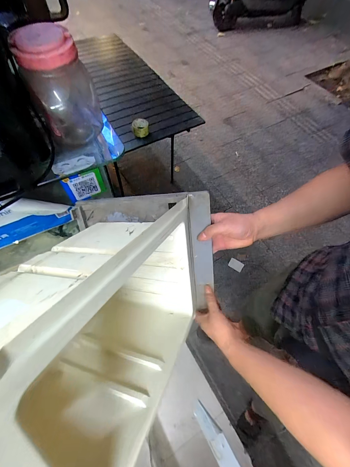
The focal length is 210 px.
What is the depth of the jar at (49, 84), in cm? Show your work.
Edges: (32, 23), (87, 143)
True size ~ 26.5 cm
Size in pixels = sqrt((87 - 32)**2 + (143 - 23)**2) = 132 px
Distance from the camera = focal length * true size / size in pixels = 210 * 26.5 / 132 = 42.2 cm
